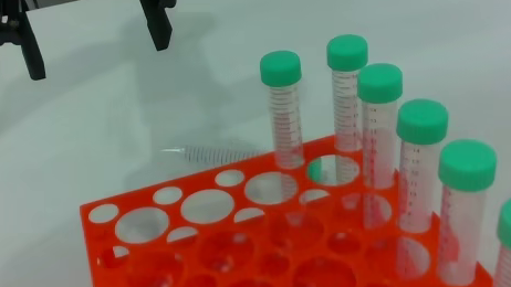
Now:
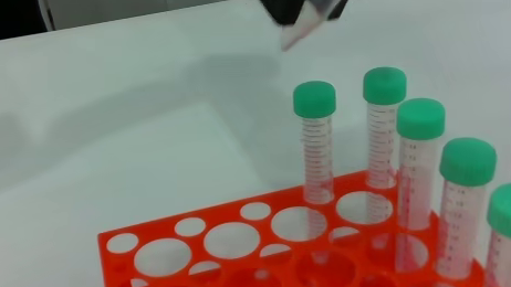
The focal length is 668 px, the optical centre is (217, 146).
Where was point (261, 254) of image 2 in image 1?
[235, 218]
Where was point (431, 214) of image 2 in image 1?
[395, 173]
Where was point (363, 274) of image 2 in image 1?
[330, 232]
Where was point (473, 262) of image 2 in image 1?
[433, 215]
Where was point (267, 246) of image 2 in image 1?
[240, 211]
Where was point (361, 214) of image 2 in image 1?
[331, 177]
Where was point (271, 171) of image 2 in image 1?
[248, 140]
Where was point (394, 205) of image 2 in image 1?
[360, 167]
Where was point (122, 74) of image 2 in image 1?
[100, 51]
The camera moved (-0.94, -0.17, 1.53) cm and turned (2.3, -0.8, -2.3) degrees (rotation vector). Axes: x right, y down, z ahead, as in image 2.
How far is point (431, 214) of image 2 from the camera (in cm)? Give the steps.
Match in image 1: (395, 173)
Lens distortion: small
Corrected for the turn = (395, 173) rotated by (-2.3, 0.8, 2.3) degrees = (404, 207)
Parallax in x = 404 - 431 = -27 px
Pixels from centre = 404 - 217 = 187 px
Depth = (focal length * move right - pixels from centre * move ahead) / parallax = (668 * (-0.94) - 187 * 1.53) / (-27) = (-627.92 - 286.11) / (-27) = -914.03 / (-27) = 33.9 cm
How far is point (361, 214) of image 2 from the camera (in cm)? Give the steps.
Match in image 1: (331, 177)
Lens distortion: small
Corrected for the turn = (331, 177) rotated by (-2.3, 0.8, 2.3) degrees = (339, 209)
Parallax in x = 339 - 361 = -22 px
Pixels from centre = 339 - 217 = 122 px
Depth = (focal length * move right - pixels from centre * move ahead) / parallax = (668 * (-0.94) - 122 * 1.53) / (-22) = (-627.92 - 186.66) / (-22) = -814.58 / (-22) = 37.0 cm
